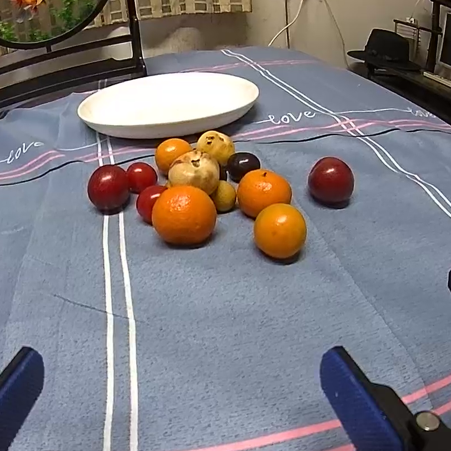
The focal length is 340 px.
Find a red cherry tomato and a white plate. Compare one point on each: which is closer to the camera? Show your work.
Red cherry tomato: at (145, 205), depth ≈ 26.8 cm
White plate: at (181, 103), depth ≈ 49.0 cm
Compare the depths: 26.8 < 49.0
Answer: red cherry tomato
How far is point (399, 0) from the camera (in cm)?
103.7
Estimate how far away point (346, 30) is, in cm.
116.1
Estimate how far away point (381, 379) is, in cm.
15.1
